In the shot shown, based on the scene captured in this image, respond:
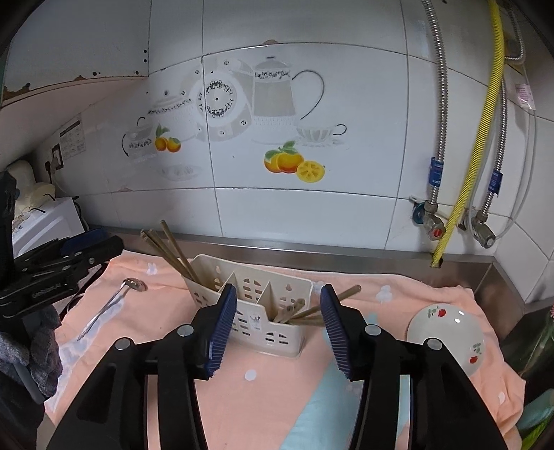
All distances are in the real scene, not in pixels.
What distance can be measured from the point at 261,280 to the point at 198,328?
251mm

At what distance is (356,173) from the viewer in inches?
13.19

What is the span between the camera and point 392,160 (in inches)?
12.18

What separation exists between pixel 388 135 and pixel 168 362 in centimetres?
36.9

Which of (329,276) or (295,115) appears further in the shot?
(329,276)

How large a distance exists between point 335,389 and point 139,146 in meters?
0.585

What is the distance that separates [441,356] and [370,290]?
38.3 centimetres

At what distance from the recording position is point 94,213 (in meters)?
0.513

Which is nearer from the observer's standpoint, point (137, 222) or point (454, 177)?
point (454, 177)

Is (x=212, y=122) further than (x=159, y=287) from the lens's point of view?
No

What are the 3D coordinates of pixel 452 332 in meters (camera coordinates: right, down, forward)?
(0.357, 0.212, 0.296)

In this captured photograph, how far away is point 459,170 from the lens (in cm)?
27.8

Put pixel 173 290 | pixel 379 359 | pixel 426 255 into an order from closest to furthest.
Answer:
1. pixel 379 359
2. pixel 426 255
3. pixel 173 290

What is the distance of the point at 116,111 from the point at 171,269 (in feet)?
1.309

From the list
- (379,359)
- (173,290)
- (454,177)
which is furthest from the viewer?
(173,290)

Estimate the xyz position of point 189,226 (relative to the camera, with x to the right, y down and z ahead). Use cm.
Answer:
(-19.3, 0.3, 45.7)

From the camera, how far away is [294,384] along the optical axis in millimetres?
279

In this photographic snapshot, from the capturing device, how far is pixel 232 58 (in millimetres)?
272

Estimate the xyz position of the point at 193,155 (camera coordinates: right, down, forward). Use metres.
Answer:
(-0.155, -0.129, 0.371)

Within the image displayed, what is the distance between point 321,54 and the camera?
25.0 cm

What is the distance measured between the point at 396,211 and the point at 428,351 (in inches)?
13.48

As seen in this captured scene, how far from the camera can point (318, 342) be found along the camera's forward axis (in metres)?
0.349

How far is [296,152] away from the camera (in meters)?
0.338
